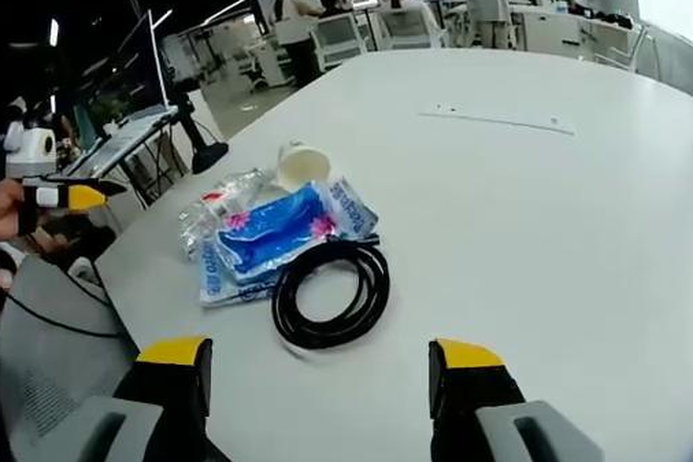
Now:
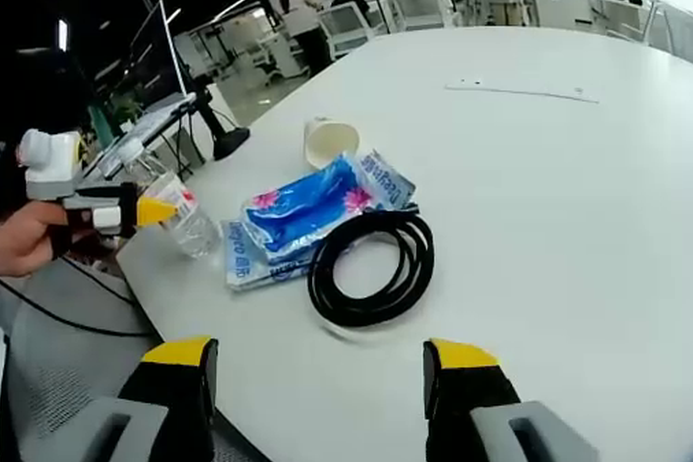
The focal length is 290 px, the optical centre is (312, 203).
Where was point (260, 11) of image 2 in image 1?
[251, 17]
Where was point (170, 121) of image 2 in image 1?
[151, 132]
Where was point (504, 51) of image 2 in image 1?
[485, 76]
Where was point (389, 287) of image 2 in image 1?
[347, 312]
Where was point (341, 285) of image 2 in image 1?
[303, 309]
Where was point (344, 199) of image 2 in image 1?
[311, 225]
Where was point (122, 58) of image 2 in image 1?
[110, 56]
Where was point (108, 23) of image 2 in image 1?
[100, 20]
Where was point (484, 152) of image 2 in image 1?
[450, 184]
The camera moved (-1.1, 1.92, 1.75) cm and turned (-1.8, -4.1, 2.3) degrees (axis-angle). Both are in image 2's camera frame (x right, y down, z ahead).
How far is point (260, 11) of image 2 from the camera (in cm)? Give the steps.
Same point in image 1: (251, 17)
Lens distortion: too large to triangulate
Depth by eye ≈ 431.1 cm
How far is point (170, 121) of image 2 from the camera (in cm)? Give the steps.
Same point in image 1: (151, 132)
Lens distortion: too large to triangulate
Depth by eye ≈ 54.7 cm
